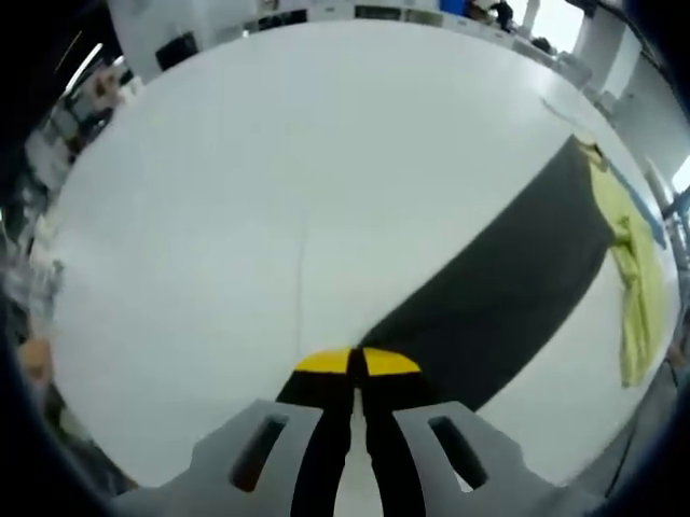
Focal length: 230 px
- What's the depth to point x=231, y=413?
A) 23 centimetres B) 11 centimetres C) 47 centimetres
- B
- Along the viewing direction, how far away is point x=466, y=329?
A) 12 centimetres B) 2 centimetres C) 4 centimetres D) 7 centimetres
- A
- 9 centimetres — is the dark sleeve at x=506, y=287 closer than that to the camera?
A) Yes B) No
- B
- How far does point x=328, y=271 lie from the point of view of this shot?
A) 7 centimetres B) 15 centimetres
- B
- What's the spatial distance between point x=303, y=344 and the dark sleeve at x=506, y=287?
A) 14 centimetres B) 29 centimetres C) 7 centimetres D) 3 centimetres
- A
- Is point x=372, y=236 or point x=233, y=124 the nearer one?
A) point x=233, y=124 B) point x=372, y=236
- B
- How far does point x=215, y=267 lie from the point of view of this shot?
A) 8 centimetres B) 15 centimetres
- B
